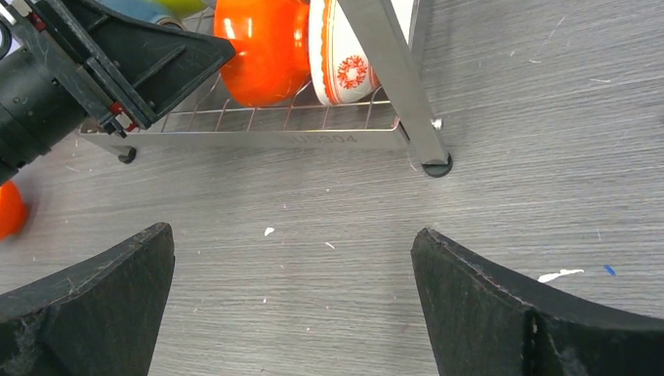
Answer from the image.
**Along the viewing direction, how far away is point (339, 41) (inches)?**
10.6

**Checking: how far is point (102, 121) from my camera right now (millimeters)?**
243

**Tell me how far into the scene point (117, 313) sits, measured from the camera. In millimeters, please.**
99

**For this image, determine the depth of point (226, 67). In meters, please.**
0.312

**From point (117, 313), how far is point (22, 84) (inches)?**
7.9

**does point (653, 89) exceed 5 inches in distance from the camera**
yes

